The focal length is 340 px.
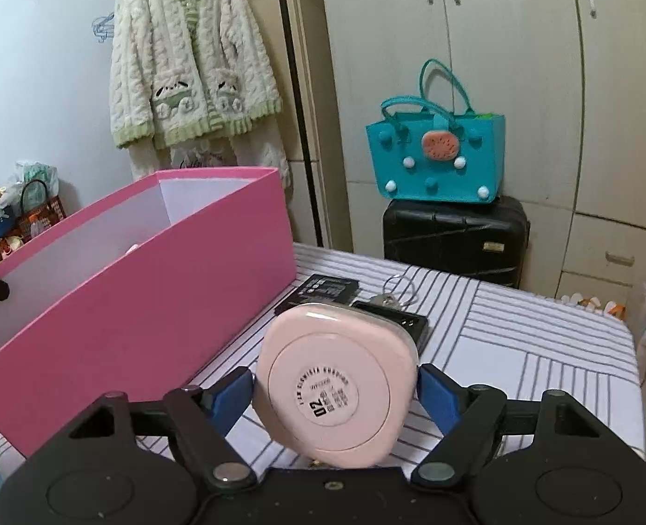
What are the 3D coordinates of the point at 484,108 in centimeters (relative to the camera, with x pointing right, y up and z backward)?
(41.3, 41.0, -77.2)

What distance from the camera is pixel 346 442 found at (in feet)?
0.385

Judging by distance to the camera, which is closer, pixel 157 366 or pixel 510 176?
pixel 157 366

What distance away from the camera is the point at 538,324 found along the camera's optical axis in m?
0.242

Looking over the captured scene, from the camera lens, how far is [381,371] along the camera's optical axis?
11.2 cm

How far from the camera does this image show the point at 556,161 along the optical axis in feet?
2.382

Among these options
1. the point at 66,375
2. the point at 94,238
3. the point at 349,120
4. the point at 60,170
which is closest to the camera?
the point at 66,375

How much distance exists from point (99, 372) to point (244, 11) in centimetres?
120.7

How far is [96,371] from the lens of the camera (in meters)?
0.168

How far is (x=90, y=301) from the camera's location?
0.163 meters

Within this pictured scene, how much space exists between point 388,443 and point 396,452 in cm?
7.2

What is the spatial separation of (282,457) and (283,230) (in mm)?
194

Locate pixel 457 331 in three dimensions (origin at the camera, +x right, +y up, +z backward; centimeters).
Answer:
(10.4, -5.2, -25.2)

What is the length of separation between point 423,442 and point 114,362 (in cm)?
19.2

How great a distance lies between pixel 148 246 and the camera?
194 mm

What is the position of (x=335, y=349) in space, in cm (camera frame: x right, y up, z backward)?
(0.4, -3.0, -11.7)

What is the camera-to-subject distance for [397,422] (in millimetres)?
112

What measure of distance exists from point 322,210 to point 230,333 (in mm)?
1102

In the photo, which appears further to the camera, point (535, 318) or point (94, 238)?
point (94, 238)

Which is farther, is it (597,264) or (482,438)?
(597,264)

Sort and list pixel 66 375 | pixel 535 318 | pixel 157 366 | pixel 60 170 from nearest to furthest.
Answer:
pixel 66 375, pixel 157 366, pixel 535 318, pixel 60 170

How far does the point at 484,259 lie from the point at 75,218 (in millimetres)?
782

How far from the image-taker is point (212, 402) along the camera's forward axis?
0.310 feet
